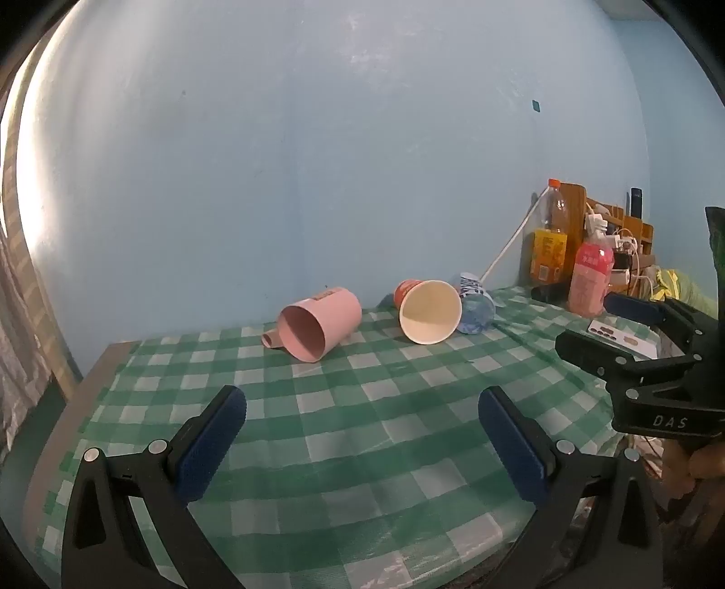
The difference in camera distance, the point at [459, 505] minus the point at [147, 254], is -18.1 centimeters.
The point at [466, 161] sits 45.7 centimeters from the camera.
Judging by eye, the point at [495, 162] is 47.7 centimeters from the camera.
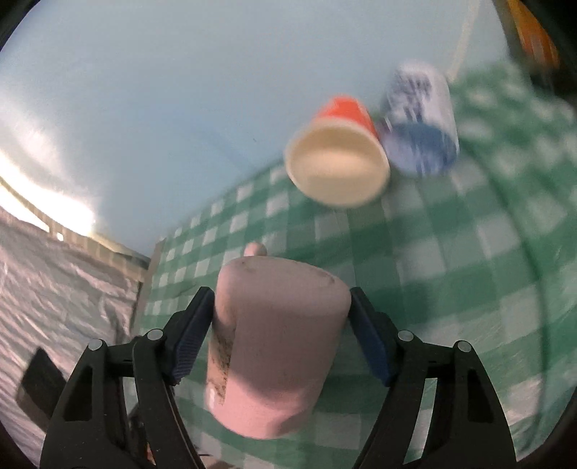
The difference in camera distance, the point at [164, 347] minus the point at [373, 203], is -11.9 centimeters.
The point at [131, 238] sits 53.9 centimeters from the camera.
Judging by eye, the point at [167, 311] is 33.0 centimeters from the camera.
